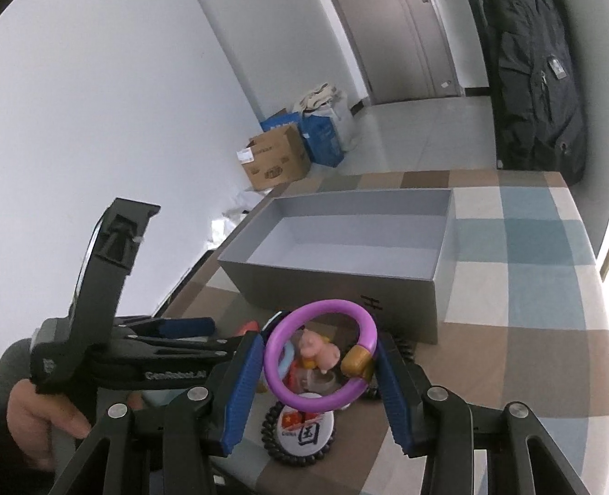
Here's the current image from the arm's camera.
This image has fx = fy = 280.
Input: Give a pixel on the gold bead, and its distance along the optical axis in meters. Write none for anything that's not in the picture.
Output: 355,359, 0.102 meters
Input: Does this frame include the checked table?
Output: yes
